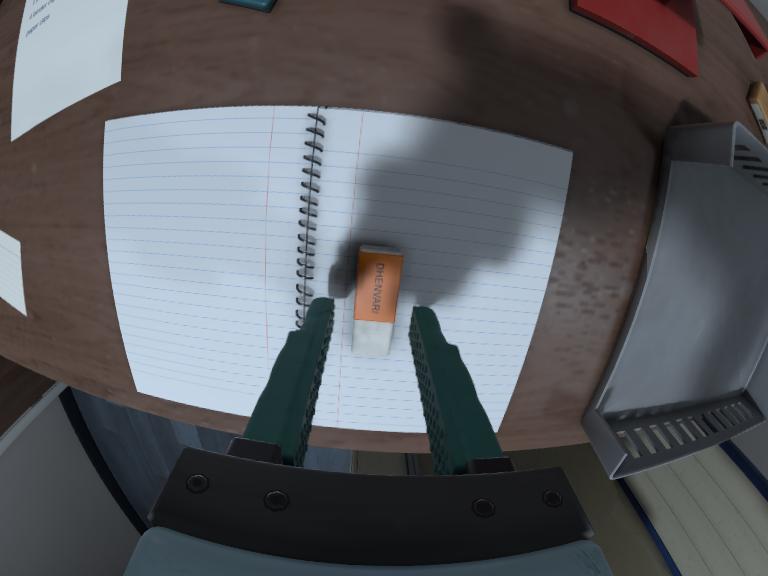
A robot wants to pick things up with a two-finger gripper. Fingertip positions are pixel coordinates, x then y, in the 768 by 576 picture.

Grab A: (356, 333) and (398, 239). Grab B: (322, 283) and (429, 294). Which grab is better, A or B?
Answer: B

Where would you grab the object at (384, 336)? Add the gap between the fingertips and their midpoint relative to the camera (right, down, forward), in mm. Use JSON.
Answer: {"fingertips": [[334, 296], [415, 303]], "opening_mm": 45, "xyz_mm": [-5, 7, 186]}

